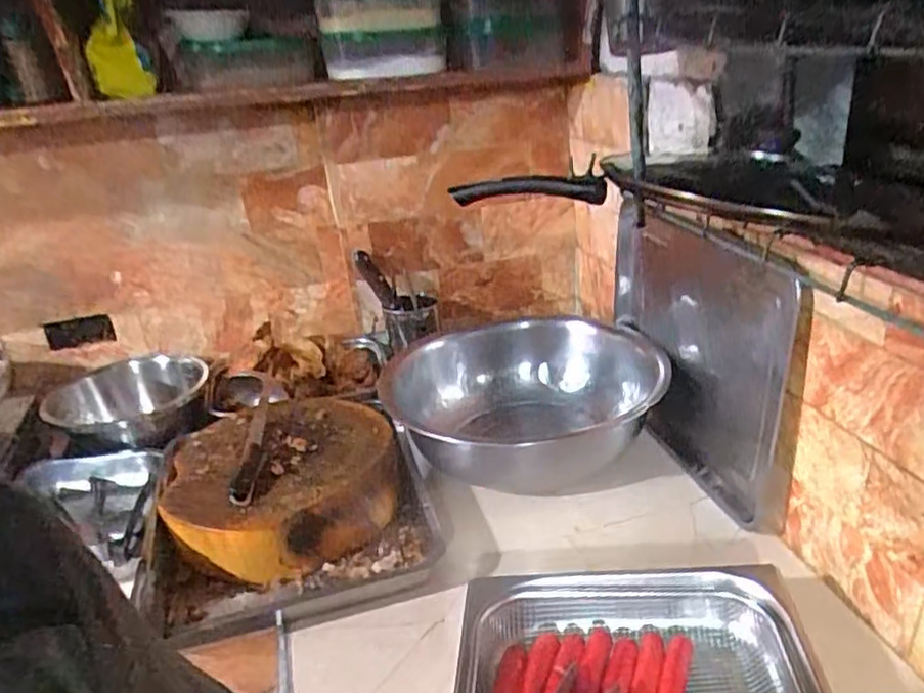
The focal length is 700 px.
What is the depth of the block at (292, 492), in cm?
93.9
